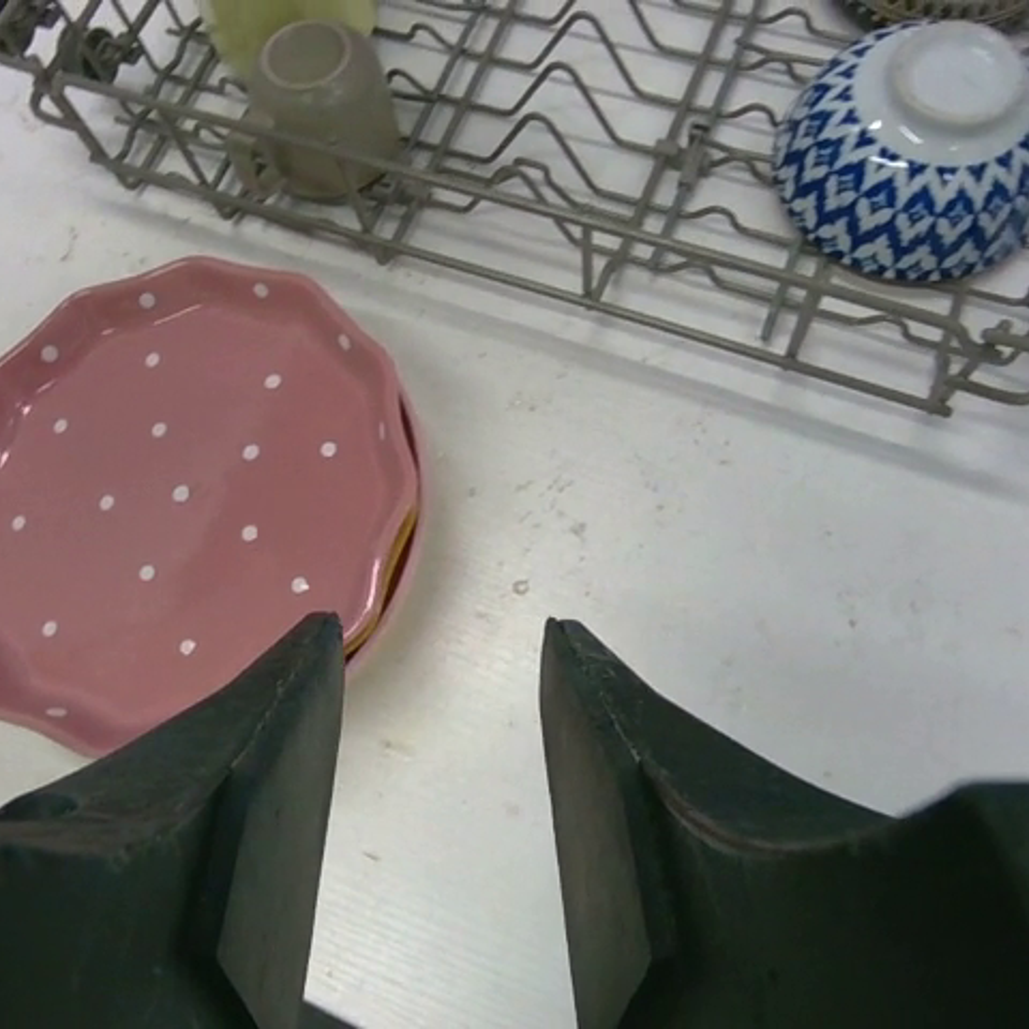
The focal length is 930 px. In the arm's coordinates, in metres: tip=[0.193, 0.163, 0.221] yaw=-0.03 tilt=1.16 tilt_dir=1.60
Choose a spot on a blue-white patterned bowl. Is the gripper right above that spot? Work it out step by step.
Blue-white patterned bowl: at (914, 161)
Going straight down, the gripper lands at: (522, 723)
Error right in the picture ≈ 0.159 m
Error up in the picture ≈ 0.209 m
Picture right, in the arm's axes = (cos(yaw), sin(yaw)) = (cos(-0.03), sin(-0.03)) = (1.000, -0.030)
Picture up, in the arm's axes = (-sin(yaw), cos(yaw)) = (0.030, 1.000)
Move = error right × picture right + error up × picture up = 0.159 × (1.000, -0.030) + 0.209 × (0.030, 1.000) = (0.165, 0.204) m
Goal = tip + move = (0.193, 0.163) + (0.165, 0.204) = (0.358, 0.367) m
Distance to move = √(0.165² + 0.204²) = 0.262 m
Lined up (within 0.02 m)? 0.262 ≥ 0.02, so no
